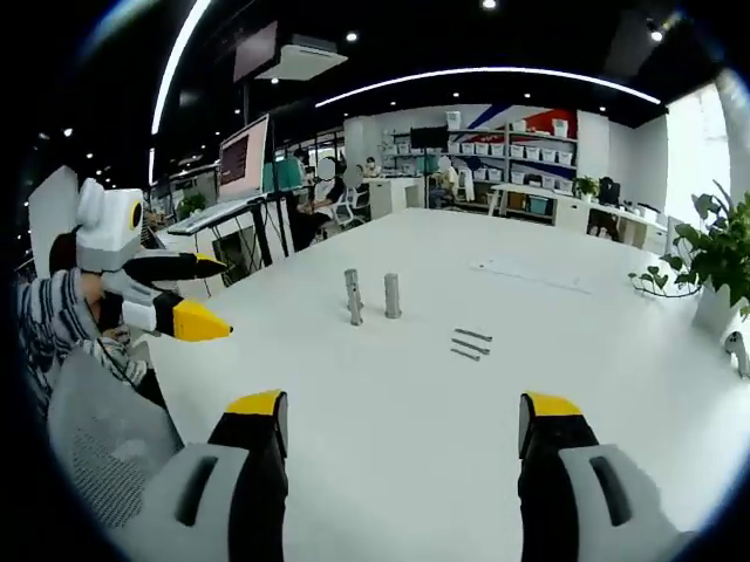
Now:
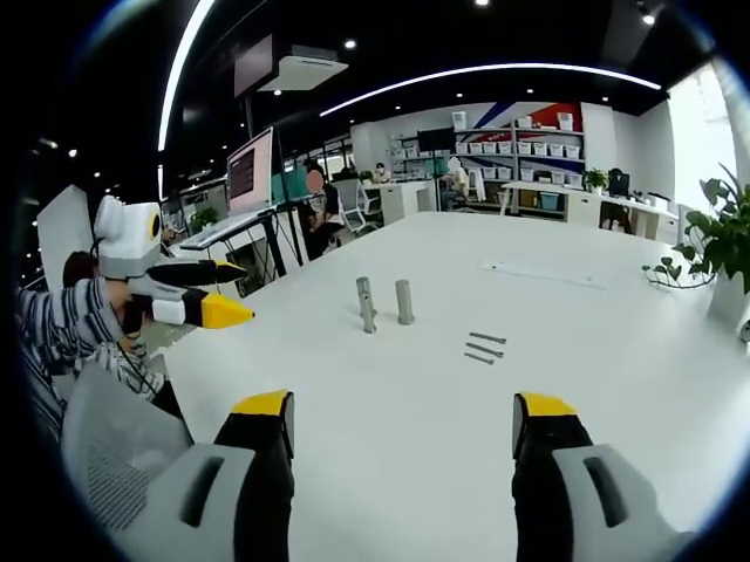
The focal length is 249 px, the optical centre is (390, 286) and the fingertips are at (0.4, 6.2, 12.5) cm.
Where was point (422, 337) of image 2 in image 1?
[409, 332]
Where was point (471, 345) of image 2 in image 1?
[457, 342]
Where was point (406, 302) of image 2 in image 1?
[393, 296]
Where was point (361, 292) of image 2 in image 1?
[349, 284]
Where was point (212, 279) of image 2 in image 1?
[192, 274]
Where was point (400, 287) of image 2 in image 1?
[388, 281]
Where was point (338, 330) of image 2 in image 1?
[324, 323]
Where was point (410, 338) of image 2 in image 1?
[398, 333]
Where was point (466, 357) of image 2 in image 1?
[453, 353]
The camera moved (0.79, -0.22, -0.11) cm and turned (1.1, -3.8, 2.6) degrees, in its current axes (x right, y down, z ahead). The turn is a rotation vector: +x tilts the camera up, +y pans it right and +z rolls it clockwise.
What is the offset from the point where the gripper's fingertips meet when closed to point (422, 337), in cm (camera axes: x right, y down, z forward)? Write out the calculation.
Match in image 1: (409, 332)
Lens distortion: small
Corrected for the turn = (409, 332) rotated by (-1.1, 3.8, -2.6) degrees = (428, 336)
Shift in x = 428 − 422 = 6 px, too small to triangulate
Depth by eye ≈ 33.3 cm
Right of the camera ≈ 4.4 cm
Down from the camera ≈ 7.0 cm
Offset = (right, down, depth) − fingertips = (4.4, 7.0, 33.3) − (0.4, 6.2, 12.5) = (4.0, 0.8, 20.8) cm
Is that point where the fingertips would close? no
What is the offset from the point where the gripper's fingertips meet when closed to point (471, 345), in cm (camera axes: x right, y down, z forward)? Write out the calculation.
Match in image 1: (457, 342)
Lens distortion: small
Corrected for the turn = (457, 342) rotated by (-1.1, 3.8, -2.6) degrees = (478, 345)
Shift in x = 478 − 471 = 7 px, too small to triangulate
Depth by eye ≈ 30.2 cm
Right of the camera ≈ 10.5 cm
Down from the camera ≈ 7.7 cm
Offset = (right, down, depth) − fingertips = (10.5, 7.7, 30.2) − (0.4, 6.2, 12.5) = (10.1, 1.5, 17.7) cm
Is that point where the fingertips would close? no
